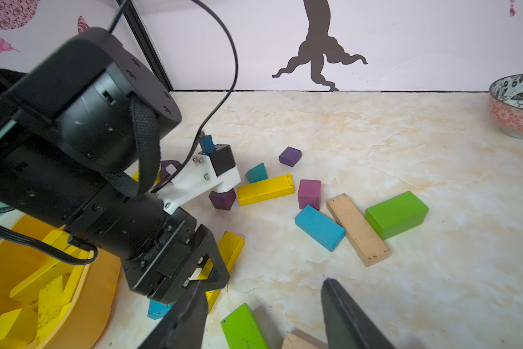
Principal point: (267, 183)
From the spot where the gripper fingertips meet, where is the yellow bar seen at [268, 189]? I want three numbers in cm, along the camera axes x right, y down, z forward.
(0.7, -3.2, 23.0)
